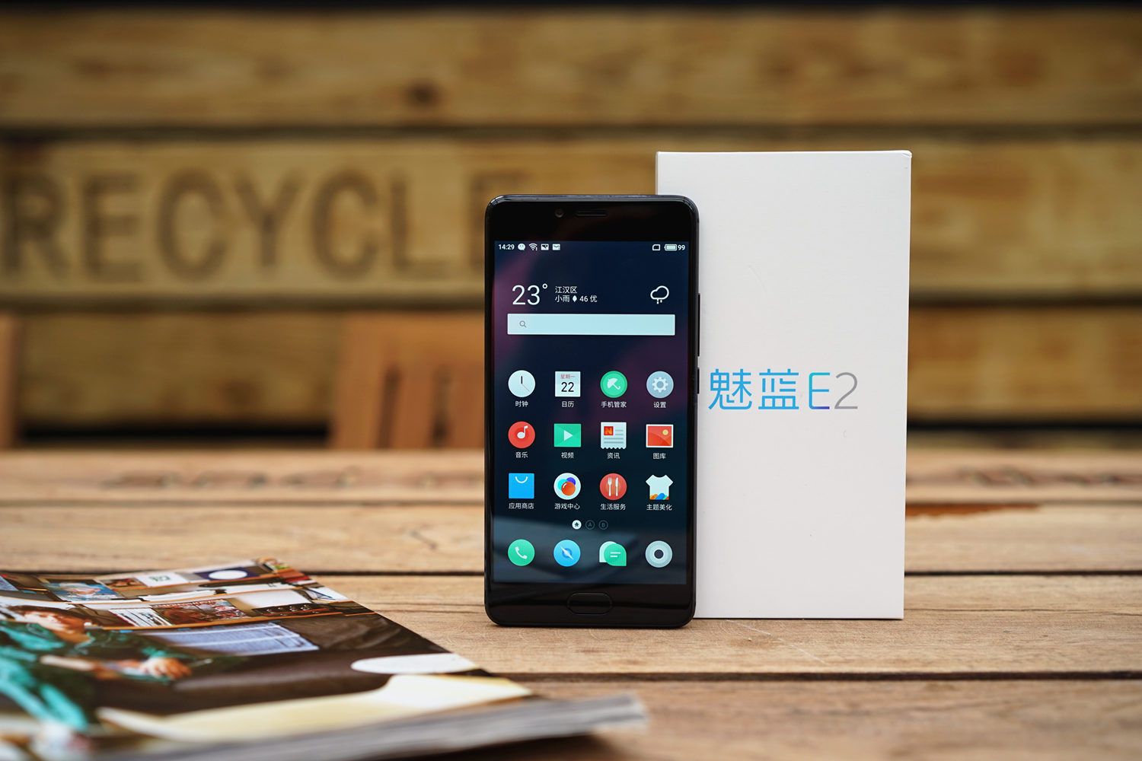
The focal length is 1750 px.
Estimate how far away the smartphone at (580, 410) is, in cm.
62.2
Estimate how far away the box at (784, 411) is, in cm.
65.3
